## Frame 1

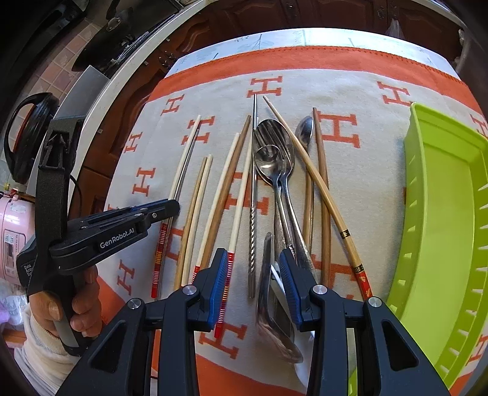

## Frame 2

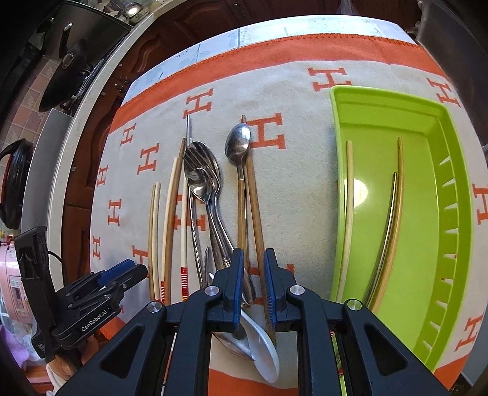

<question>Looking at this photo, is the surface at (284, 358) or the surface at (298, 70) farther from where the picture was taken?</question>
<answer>surface at (298, 70)</answer>
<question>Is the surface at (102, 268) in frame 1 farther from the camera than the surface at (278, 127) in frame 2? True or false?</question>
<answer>True</answer>
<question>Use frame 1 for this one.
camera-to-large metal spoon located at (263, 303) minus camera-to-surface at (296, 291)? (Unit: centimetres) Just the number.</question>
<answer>6.0</answer>
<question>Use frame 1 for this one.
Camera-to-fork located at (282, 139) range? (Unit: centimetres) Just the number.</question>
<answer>16.2</answer>
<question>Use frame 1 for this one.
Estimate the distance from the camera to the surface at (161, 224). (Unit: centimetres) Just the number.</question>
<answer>21.2</answer>
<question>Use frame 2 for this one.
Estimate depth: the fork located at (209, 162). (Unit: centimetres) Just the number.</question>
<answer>17.5</answer>
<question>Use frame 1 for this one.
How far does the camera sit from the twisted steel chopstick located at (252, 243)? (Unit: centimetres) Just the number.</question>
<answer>16.5</answer>
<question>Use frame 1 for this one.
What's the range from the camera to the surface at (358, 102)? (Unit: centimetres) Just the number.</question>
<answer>16.1</answer>
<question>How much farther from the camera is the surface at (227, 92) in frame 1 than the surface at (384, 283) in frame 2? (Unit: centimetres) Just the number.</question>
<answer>11.6</answer>
